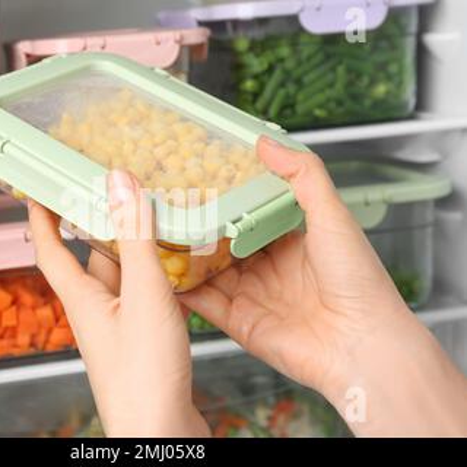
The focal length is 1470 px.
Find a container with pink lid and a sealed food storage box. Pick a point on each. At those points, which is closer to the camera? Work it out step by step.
Container with pink lid: pixel (124, 45), depth ≈ 102.9 cm
Sealed food storage box: pixel (145, 140), depth ≈ 78.6 cm
Comparison: 78.6 < 102.9
Closer to the camera: sealed food storage box
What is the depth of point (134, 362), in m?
0.735
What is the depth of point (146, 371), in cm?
73.3
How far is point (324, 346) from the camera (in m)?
0.803
